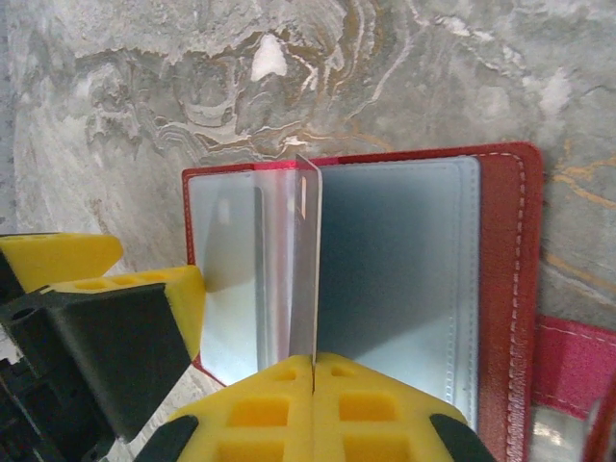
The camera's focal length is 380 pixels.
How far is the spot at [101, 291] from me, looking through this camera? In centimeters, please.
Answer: About 12.9 centimeters.
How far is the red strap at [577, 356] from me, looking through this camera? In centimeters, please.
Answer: About 8.5 centimeters.
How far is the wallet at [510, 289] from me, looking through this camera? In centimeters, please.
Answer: About 9.0 centimeters.
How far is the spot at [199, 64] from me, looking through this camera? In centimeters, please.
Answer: About 18.4 centimeters.
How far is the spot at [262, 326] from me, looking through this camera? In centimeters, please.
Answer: About 15.3 centimeters.
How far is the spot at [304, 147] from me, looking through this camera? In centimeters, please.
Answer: About 14.0 centimeters.
